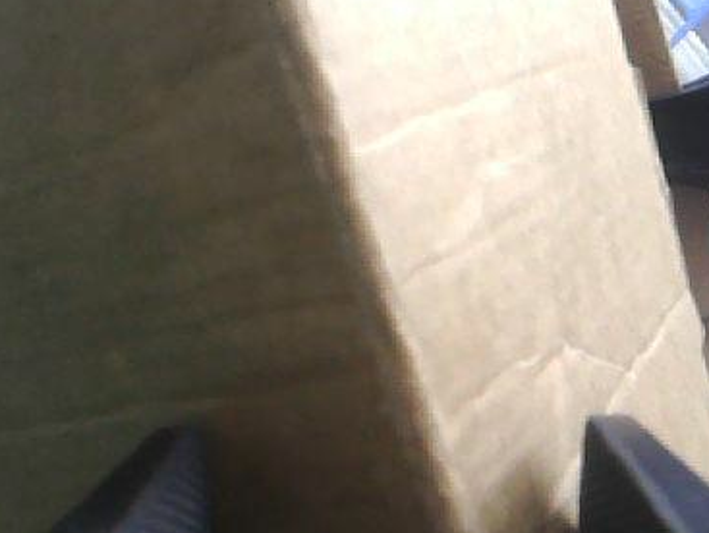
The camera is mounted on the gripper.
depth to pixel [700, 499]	9.3 cm
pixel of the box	[356, 209]
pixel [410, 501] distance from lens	10.5 cm
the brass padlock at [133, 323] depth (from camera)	not visible
